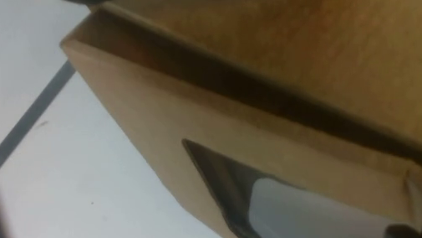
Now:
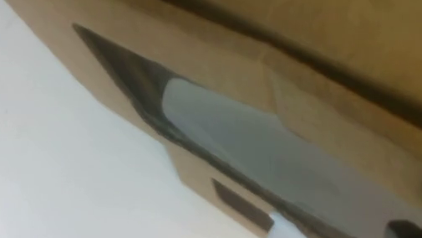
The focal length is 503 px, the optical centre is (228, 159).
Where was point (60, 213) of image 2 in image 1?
out of view
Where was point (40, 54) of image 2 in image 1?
[121, 148]
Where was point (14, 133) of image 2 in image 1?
[93, 223]
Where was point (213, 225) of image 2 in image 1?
out of view
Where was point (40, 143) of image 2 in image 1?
[117, 233]
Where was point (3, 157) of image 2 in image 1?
out of view
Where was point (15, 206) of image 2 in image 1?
out of view
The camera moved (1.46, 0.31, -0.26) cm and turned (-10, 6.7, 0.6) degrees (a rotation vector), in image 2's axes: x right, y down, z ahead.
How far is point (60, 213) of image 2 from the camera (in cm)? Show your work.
In image 1: out of view, so can't triangulate
Estimated depth ≈ 44.4 cm
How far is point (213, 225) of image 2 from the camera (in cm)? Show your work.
In image 1: out of view, so can't triangulate
Estimated depth ≈ 40.8 cm
